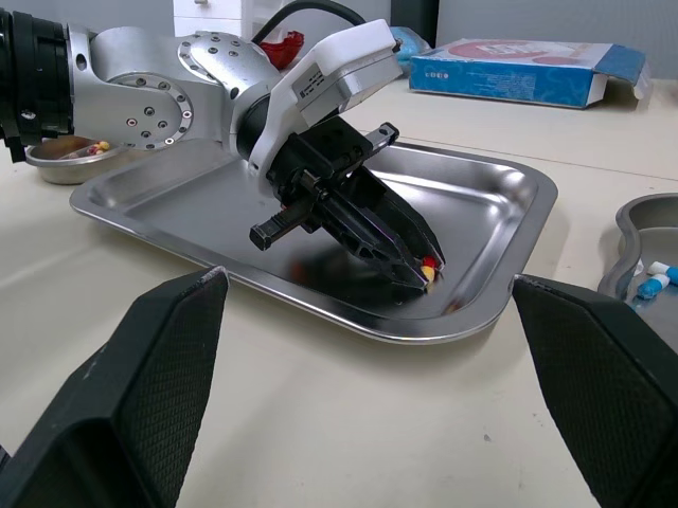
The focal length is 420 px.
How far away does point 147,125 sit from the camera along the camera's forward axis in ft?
0.783

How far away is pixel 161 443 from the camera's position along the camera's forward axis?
0.214 feet

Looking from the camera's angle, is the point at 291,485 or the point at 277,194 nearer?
the point at 291,485

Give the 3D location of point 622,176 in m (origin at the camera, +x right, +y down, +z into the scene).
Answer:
(0.228, -0.062, 0.323)

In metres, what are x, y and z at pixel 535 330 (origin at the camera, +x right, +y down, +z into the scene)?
(0.045, 0.017, 0.093)

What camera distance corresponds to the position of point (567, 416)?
79 mm

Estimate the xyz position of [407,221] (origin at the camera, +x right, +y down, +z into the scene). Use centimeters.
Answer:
(4.1, -1.9, 23.8)

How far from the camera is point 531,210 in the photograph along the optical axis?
25.0cm

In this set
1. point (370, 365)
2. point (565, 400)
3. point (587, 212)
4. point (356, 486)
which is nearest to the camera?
point (565, 400)

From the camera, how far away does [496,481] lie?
5.29 inches

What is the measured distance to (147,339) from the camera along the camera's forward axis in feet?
0.214

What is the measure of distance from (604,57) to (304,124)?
1.610ft

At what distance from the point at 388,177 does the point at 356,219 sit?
138mm

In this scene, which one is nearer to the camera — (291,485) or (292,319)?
(291,485)

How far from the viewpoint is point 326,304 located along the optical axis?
0.612 ft

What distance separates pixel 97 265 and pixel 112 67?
119 millimetres

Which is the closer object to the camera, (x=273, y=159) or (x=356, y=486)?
(x=356, y=486)

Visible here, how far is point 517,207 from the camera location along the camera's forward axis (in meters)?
0.276

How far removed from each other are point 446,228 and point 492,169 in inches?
2.59

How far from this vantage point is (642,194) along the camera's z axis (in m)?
0.295

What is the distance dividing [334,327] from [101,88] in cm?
17.6

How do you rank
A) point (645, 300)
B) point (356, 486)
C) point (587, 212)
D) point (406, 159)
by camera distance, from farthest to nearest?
point (406, 159), point (587, 212), point (645, 300), point (356, 486)

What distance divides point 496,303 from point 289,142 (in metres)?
0.132
